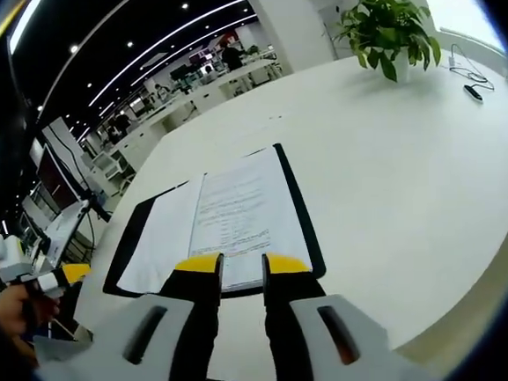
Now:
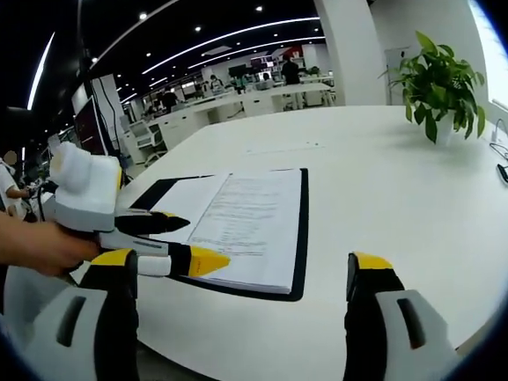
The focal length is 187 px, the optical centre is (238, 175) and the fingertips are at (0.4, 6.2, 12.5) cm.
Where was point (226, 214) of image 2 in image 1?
[216, 215]
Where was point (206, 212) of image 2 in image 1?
[195, 221]
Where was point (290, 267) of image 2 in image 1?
[301, 245]
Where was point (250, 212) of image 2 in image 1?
[239, 205]
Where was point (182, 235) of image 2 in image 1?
[181, 252]
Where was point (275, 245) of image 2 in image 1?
[278, 229]
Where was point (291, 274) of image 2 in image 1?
[306, 252]
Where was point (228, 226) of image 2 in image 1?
[223, 227]
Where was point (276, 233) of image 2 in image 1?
[274, 217]
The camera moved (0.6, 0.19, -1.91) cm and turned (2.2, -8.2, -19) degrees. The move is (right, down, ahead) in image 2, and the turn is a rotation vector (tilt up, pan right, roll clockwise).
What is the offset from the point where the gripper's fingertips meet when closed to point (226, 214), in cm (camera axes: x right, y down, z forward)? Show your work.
Same point in image 1: (216, 215)
Lens distortion: small
Without the rotation = (216, 215) rotated by (-2.2, 8.2, 19) degrees = (229, 217)
Parallax in x = 229 - 226 = 3 px, too small to triangulate
Depth by eye ≈ 34.7 cm
Right of the camera = (x - centre x) * depth / focal length = (226 - 238) * 34.7 / 187 = -2.2 cm
Down from the camera = (y - centre y) * depth / focal length = (214 - 175) * 34.7 / 187 = 7.2 cm
Offset = (right, down, depth) - fingertips = (-2.2, 7.2, 34.7) - (0.4, 6.2, 12.5) = (-2.6, 1.0, 22.2) cm
Would the fingertips close on that exact spot? no
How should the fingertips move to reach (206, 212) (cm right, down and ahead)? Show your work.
Same point in image 1: (195, 221)
Lens distortion: small
Without the rotation = (195, 221) rotated by (-2.2, 8.2, 19) degrees = (208, 215)
Parallax in y = 215 - 212 = 3 px, too small to triangulate
Depth by eye ≈ 36.9 cm
Right of the camera ≈ -6.6 cm
Down from the camera ≈ 7.5 cm
Offset = (right, down, depth) - fingertips = (-6.6, 7.5, 36.9) - (0.4, 6.2, 12.5) = (-7.0, 1.3, 24.4) cm
Would the fingertips close on that exact spot? no
